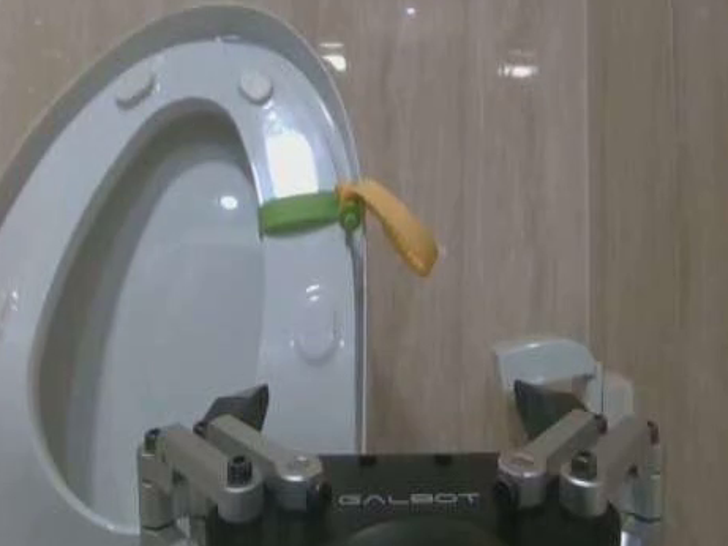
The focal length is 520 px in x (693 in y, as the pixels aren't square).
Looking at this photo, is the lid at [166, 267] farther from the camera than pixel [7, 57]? Nope.
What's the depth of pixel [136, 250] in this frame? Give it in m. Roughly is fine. Approx. 0.51 m.
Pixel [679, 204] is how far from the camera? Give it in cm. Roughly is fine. Approx. 52 cm.
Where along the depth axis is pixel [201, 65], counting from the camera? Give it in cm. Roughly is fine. Approx. 51 cm.
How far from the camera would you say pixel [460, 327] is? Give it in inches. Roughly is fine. Approx. 30 in.
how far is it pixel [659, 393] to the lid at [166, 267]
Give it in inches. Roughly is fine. Approx. 21 in.
